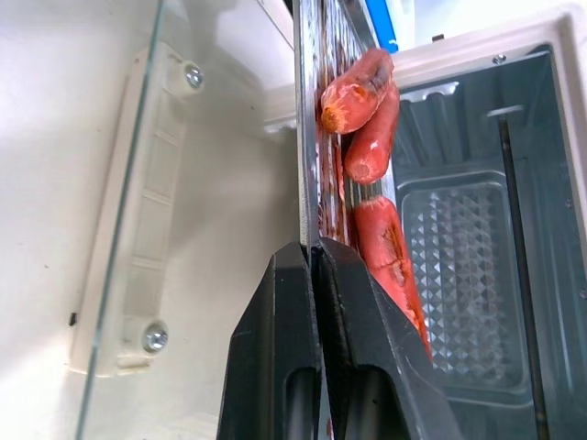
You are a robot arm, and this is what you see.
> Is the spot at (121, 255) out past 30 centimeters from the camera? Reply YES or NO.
NO.
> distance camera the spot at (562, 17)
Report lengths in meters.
0.211 meters.
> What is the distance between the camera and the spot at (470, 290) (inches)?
13.4 inches.
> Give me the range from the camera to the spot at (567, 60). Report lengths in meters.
0.207 meters.
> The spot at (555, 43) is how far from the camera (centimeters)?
21.3 centimeters.
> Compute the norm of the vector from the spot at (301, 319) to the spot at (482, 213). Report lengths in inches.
13.3 inches.
